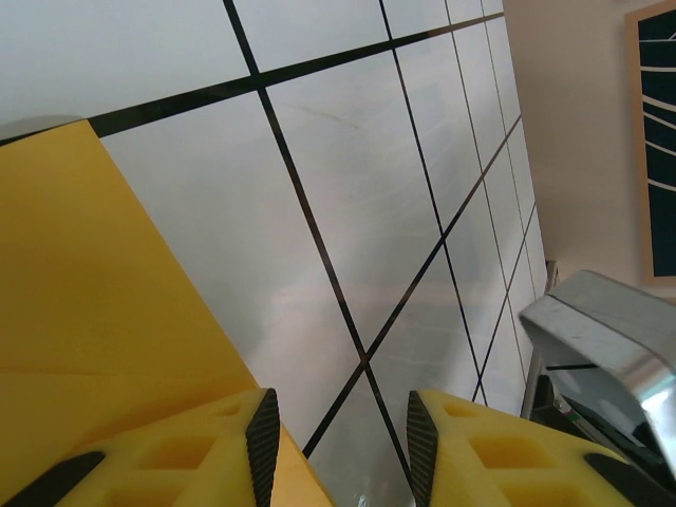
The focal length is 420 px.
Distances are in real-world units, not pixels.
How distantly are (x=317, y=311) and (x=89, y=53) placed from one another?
0.287 feet

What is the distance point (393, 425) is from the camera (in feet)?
0.55

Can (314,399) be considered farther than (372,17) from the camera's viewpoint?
No

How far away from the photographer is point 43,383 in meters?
0.07

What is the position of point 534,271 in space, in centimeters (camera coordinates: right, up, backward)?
(21.3, -1.7, -44.6)

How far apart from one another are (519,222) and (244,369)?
14.09 inches

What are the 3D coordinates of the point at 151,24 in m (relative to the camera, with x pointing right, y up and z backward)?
(-0.040, 0.051, -0.090)

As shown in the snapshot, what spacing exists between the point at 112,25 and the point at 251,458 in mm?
88

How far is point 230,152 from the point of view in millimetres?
107

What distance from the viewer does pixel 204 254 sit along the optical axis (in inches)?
3.87

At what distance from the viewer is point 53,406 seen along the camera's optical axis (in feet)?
0.23

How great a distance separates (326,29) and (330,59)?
1.1 cm

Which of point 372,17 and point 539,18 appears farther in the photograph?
point 539,18

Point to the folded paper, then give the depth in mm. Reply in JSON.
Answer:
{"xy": [86, 297], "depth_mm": 75}

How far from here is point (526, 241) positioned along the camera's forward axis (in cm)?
41.9

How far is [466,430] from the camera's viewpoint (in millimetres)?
70

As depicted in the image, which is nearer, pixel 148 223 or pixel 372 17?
pixel 148 223

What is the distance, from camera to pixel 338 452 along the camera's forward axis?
0.14m
